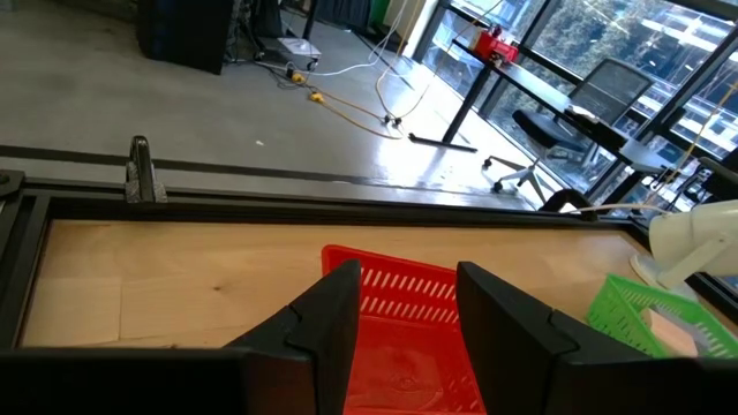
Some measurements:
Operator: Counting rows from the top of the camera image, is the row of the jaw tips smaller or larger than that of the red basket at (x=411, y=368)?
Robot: smaller
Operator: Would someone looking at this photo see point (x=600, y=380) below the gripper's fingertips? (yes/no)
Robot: yes
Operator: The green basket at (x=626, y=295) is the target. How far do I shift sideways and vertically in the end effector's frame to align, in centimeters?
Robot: right by 27.1 cm, then down by 17.3 cm
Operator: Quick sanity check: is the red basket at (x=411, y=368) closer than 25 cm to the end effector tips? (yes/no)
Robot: yes
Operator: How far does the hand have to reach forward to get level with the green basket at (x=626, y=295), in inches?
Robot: around 10.2 in
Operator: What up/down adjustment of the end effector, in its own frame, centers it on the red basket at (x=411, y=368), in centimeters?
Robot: down by 14.8 cm
